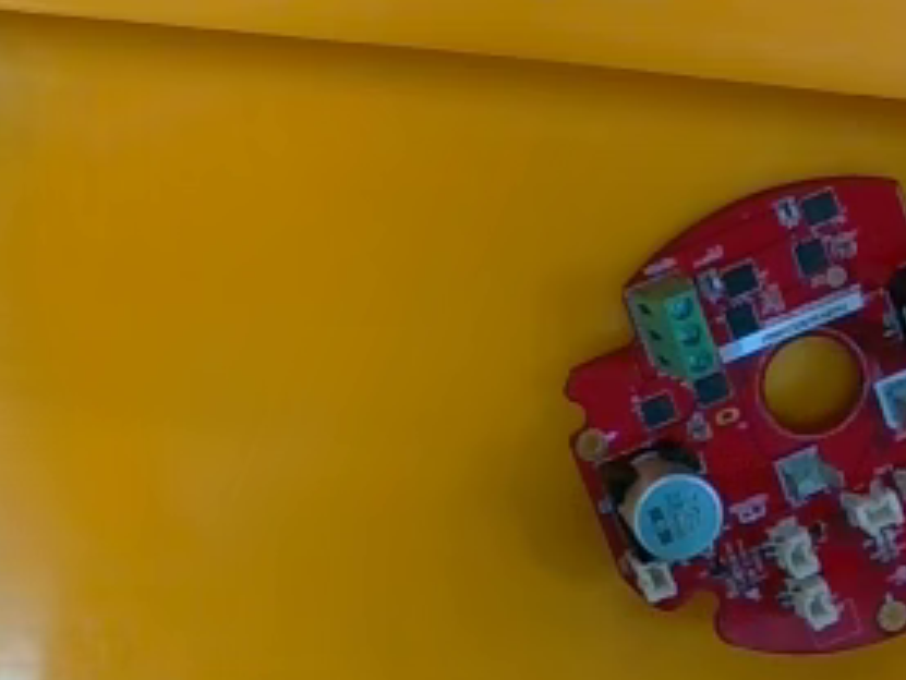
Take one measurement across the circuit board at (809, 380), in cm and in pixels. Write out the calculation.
Actual span ~ 9.0 cm
Endpoints: (745, 197), (899, 635)
Span in pixels = sqrt((899 - 745)**2 + (635 - 197)**2) = 464 px
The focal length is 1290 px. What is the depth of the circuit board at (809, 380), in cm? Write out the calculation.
Depth = focal length * actual span / span in pixels = 1290 * 9.0 / 464 = 25.0 cm
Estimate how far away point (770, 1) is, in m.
0.157
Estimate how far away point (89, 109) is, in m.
0.219
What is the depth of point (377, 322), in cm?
23.5
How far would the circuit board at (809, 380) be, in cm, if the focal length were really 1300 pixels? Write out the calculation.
Depth = focal length * actual span / span in pixels = 1300 * 9.0 / 464 = 25.2 cm
